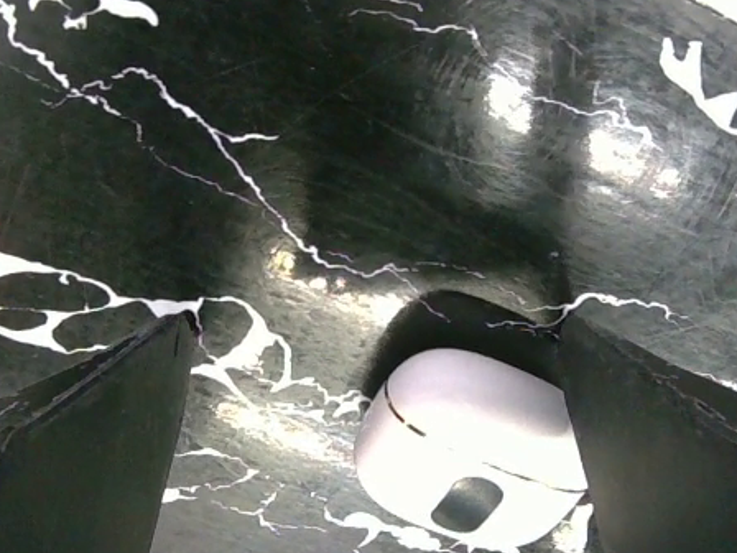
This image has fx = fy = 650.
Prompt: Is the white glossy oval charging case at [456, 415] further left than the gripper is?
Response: No.

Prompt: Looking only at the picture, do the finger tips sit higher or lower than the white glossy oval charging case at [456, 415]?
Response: Higher.

